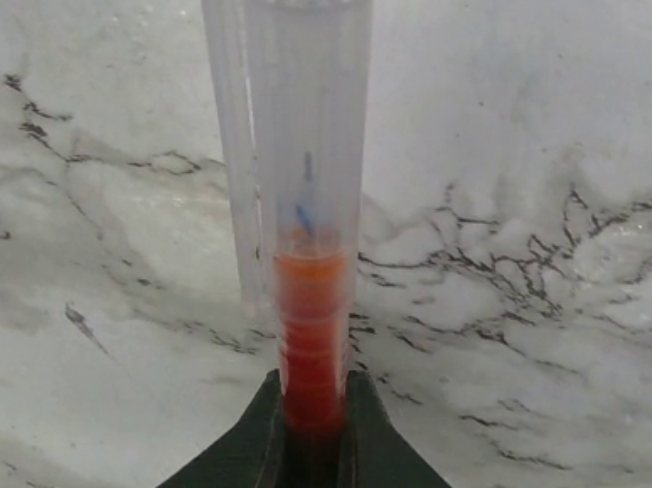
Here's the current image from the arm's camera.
Operator: Depth to pixel 521,468, please. I need it in cm. Tell me briefly.
Robot: Pixel 521,468 sits about 15.5 cm away.
Operator: What depth would a depth sensor at the camera report for pixel 416,9 (cm)? Tell me briefly.
Robot: 12.8 cm, roughly.
Operator: Along the viewing direction, how far away is pixel 430,115 (cm)? Tell me briefly.
Robot: Estimated at 13.4 cm.
Operator: From the viewpoint of this shot, is pixel 204,84 under 20 cm away? Yes or no?
Robot: Yes.
Operator: Tell me the distance from the viewpoint to pixel 41,258. I need it in cm. Tell me briefly.
Robot: It's 15.6 cm away.
Operator: What's the distance from my viewpoint to pixel 622,429 (cm)? Tell me briefly.
Robot: The camera is 14.8 cm from pixel 622,429.
